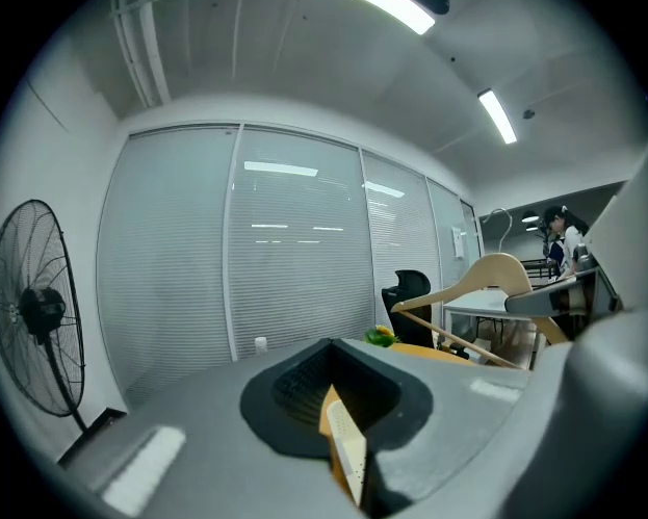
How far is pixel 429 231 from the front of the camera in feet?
5.187

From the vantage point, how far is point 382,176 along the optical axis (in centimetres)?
139.6

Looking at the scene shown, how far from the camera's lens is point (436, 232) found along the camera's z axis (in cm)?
163.8

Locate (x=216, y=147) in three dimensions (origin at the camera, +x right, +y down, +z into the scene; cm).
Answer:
(-79.3, -83.3, 89.0)

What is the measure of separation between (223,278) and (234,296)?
13.1 cm

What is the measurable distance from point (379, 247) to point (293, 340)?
97.2cm

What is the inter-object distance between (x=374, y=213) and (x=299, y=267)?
31.63 inches

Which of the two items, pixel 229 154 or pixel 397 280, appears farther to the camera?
pixel 397 280

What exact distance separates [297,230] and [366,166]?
36.89 inches

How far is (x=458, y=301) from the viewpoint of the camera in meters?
1.329

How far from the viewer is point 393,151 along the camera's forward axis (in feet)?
5.100

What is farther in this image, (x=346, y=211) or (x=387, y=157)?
(x=387, y=157)

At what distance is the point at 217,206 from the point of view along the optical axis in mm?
875

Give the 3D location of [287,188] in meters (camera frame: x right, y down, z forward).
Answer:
(-0.258, -0.502, 1.047)

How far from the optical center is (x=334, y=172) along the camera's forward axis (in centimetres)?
119.8

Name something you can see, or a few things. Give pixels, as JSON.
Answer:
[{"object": "hanger", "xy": [494, 281]}]

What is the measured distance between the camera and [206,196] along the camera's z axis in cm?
85.1

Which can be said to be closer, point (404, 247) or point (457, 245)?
point (404, 247)
